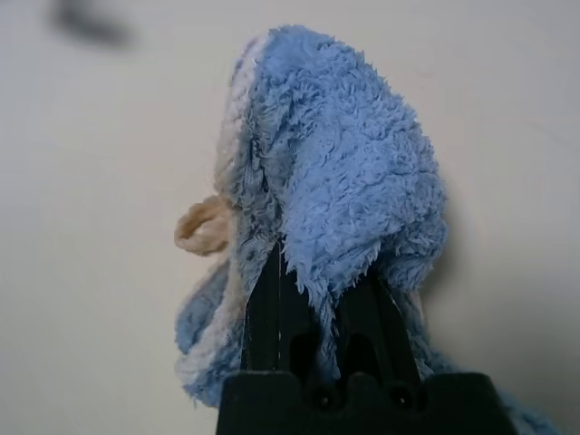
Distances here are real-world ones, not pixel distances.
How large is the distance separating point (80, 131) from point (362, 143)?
17.0 cm

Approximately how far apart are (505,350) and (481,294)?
18 mm

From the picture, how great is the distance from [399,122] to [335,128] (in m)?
0.017

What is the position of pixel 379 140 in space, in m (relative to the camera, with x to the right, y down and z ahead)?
(0.024, -0.019, 0.091)

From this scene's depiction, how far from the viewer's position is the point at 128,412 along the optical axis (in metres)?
0.133

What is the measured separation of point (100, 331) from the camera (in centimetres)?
14.8

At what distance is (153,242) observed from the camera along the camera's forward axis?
0.157 metres

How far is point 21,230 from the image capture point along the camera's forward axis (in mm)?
179

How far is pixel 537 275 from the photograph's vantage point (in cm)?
11.6

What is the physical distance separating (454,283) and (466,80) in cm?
8.6

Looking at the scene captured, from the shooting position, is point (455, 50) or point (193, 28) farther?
point (193, 28)

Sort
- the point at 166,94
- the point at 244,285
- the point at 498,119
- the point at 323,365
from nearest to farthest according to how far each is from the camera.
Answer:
the point at 323,365 → the point at 244,285 → the point at 498,119 → the point at 166,94

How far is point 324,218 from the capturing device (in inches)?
3.41

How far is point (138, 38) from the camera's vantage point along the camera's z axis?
21.2cm

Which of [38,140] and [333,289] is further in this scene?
[38,140]

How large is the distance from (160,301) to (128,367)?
0.091ft

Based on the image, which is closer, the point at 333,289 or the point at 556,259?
the point at 333,289

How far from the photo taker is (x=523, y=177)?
5.05 inches

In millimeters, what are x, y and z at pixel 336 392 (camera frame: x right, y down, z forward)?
(9, 31, 63)

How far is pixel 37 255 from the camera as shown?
0.171 meters

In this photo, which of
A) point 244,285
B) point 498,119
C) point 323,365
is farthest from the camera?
point 498,119

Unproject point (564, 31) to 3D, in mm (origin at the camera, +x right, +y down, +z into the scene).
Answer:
(115, -76, 145)

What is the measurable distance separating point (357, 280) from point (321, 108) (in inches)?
1.89
